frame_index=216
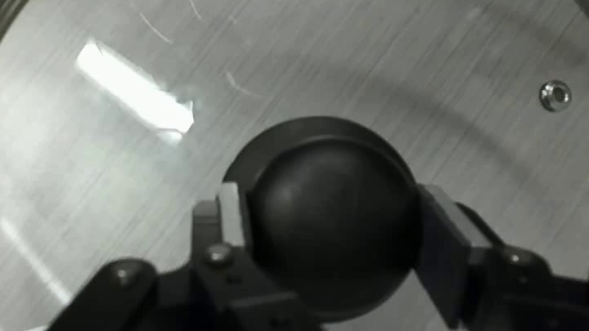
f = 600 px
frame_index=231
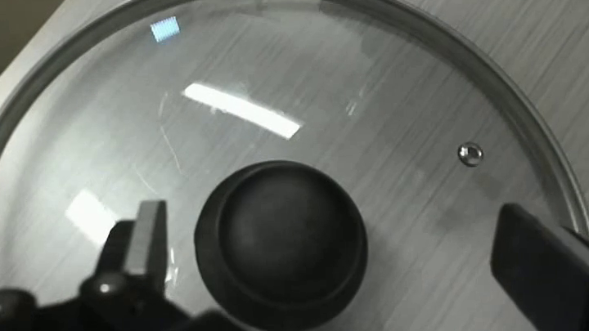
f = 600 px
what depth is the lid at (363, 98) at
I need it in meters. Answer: Its depth is about 0.266 m.
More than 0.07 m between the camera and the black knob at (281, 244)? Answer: yep
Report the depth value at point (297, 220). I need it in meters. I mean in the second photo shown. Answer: Roughly 0.165 m from the viewpoint.
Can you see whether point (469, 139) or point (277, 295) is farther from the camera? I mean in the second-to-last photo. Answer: It's point (469, 139).
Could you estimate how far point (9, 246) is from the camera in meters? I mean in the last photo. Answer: Approximately 0.244 m.
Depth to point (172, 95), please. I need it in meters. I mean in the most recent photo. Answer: Its depth is about 0.261 m.
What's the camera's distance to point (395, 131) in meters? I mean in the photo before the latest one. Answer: It's roughly 0.258 m from the lens.
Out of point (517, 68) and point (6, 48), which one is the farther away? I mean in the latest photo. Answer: Point (6, 48), it's more distant.
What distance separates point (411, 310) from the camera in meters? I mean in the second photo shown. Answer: Somewhere near 0.251 m.
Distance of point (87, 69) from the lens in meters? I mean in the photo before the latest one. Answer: I'd say 0.248 m.
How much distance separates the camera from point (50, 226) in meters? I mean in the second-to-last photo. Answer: About 0.239 m from the camera.
